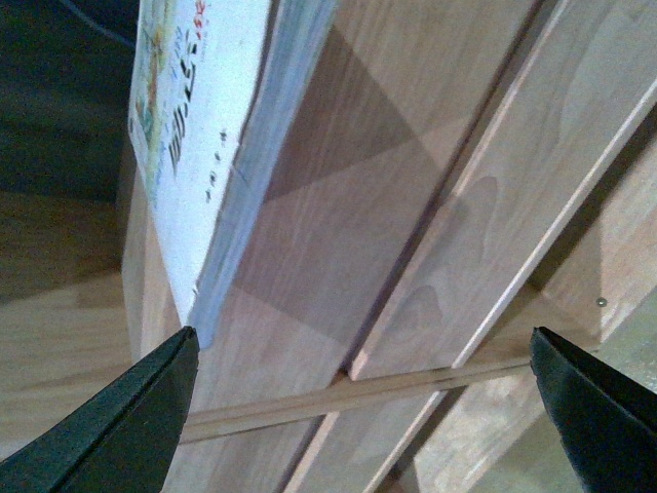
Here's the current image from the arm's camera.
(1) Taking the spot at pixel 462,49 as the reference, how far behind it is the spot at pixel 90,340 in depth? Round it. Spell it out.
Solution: Ten centimetres
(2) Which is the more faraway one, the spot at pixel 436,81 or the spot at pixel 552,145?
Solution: The spot at pixel 552,145
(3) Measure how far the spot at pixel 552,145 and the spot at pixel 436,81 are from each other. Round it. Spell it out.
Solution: Thirteen centimetres
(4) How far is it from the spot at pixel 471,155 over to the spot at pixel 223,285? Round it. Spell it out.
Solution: Nineteen centimetres
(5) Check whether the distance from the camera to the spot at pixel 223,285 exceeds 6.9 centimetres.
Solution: Yes
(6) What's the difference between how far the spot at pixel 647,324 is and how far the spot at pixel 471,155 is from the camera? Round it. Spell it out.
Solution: Thirty-three centimetres
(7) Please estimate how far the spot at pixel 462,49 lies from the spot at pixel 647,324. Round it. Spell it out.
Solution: Fifty-nine centimetres
